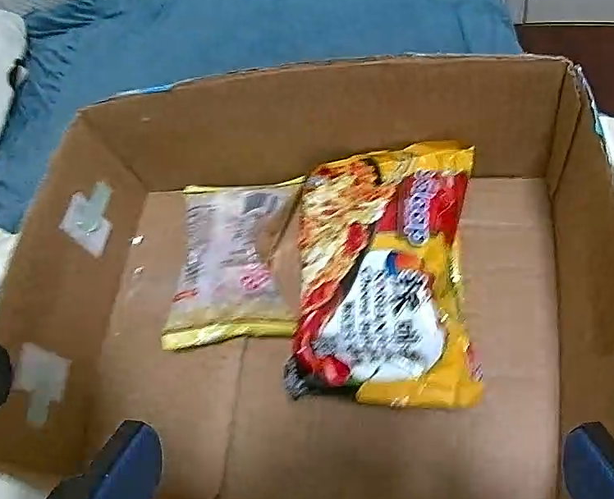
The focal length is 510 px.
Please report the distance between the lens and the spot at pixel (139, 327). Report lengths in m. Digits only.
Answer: 0.362
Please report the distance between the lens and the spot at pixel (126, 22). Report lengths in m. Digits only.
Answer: 1.363
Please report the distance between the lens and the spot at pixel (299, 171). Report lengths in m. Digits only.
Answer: 0.372
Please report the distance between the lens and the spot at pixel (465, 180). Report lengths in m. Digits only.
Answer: 0.316
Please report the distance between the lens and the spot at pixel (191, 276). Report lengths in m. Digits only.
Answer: 0.332
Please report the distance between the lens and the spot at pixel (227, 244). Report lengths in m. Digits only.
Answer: 0.329
